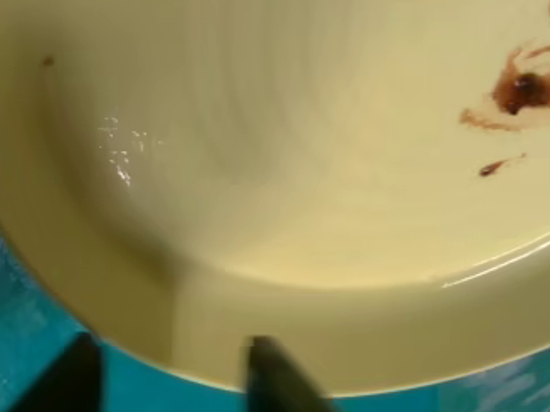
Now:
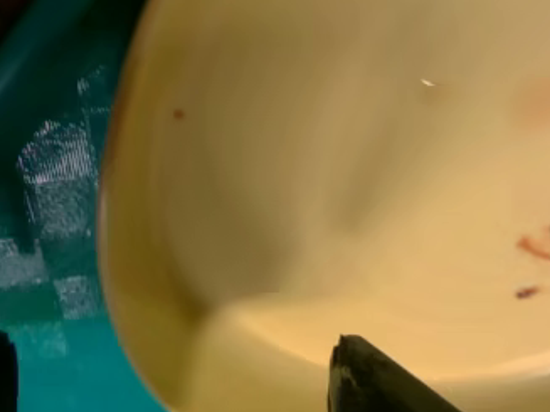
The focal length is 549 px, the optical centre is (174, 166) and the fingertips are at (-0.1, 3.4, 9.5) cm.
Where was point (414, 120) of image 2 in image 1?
[294, 13]
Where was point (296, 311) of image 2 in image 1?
[268, 242]
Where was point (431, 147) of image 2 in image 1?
[328, 38]
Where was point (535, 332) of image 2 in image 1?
[517, 207]
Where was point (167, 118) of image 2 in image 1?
[37, 70]
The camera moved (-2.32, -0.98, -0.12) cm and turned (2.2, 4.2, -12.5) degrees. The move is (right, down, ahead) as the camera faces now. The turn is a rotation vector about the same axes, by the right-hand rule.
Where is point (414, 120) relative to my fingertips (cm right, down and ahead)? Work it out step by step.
In image 1: (294, 13)
Lens distortion: small
Without the rotation = (294, 13) rotated by (-2.2, -4.2, 12.5) degrees = (279, 62)
Disparity in x = 279 − 414 = -135 px
Pixels from centre = 279 − 174 = 105 px
Depth = (focal length × move right − pixels from centre × move ahead) ÷ disparity = (549 × (-2.32) − 105 × (-0.12)) ÷ (-135) = (-1273.68 − (-12.6)) ÷ (-135) = -1261.08 ÷ (-135) = 9.3 cm
Right of the camera = (x − centre x) × depth ÷ focal length = (414 − 174) × 9.3 ÷ 549 = 4.1 cm
Down from the camera = (y − centre y) × depth ÷ focal length = (120 − 166) × 9.3 ÷ 549 = -0.8 cm
From the fingertips = (right, down, depth) − fingertips = (4.1, -0.8, 9.3) − (-0.1, 3.4, 9.5) = (4.2, -4.2, -0.2) cm
Between the fingers? no
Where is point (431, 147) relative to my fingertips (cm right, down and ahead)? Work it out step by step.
In image 1: (328, 38)
Lens distortion: small
Without the rotation = (328, 38) rotated by (-2.2, -4.2, 12.5) degrees = (306, 93)
Disparity in x = 306 − 431 = -125 px
Pixels from centre = 306 − 174 = 132 px
Depth = (focal length × move right − pixels from centre × move ahead) ÷ disparity = (549 × (-2.32) − 132 × (-0.12)) ÷ (-125) = (-1273.68 − (-15.84)) ÷ (-125) = -1257.84 ÷ (-125) = 10.1 cm
Right of the camera = (x − centre x) × depth ÷ focal length = (431 − 174) × 10.1 ÷ 549 = 4.7 cm
Down from the camera = (y − centre y) × depth ÷ focal length = (147 − 166) × 10.1 ÷ 549 = -0.3 cm
From the fingertips = (right, down, depth) − fingertips = (4.7, -0.3, 10.1) − (-0.1, 3.4, 9.5) = (4.8, -3.7, 0.6) cm
Between the fingers? no
